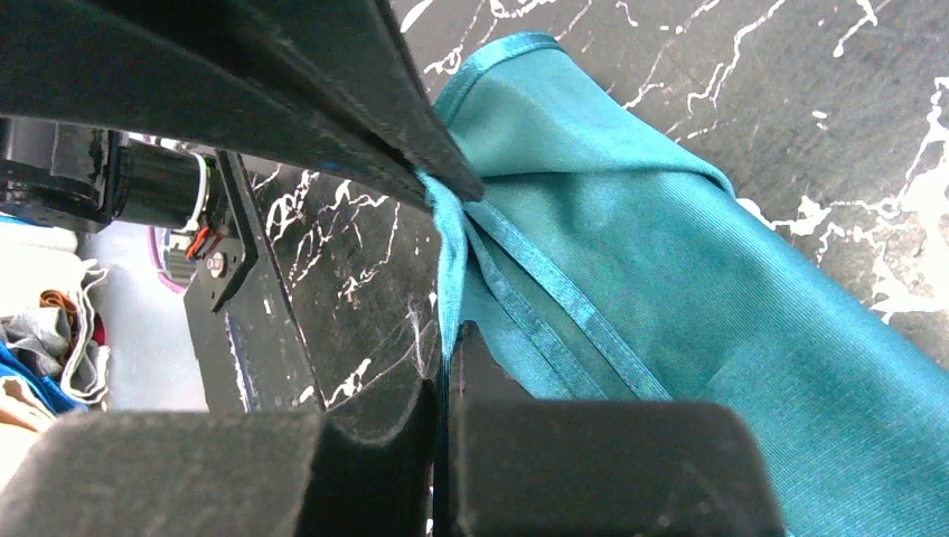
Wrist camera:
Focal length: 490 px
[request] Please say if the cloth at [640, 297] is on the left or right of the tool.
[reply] right
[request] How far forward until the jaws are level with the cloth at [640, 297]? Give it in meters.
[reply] 0.011 m
